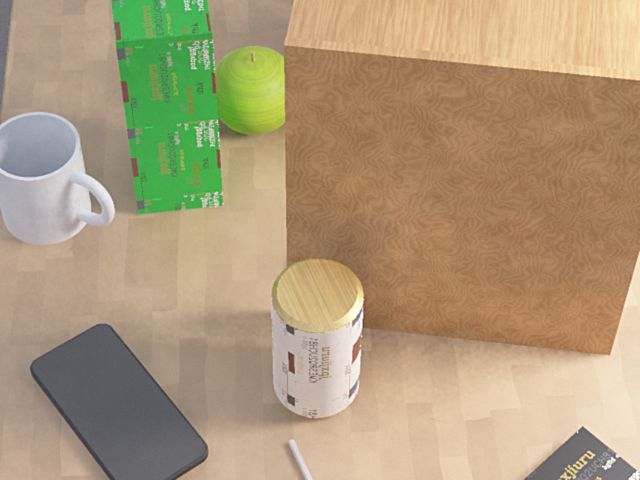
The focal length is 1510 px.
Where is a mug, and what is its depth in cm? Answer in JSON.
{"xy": [54, 194], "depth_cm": 121.5}
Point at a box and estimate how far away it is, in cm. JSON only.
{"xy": [169, 102], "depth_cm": 117.9}
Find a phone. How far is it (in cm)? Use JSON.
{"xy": [118, 408], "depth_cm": 115.1}
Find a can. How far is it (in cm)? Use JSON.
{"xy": [316, 337], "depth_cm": 106.7}
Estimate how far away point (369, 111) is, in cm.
101.3
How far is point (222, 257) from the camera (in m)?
1.253
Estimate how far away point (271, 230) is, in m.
1.271
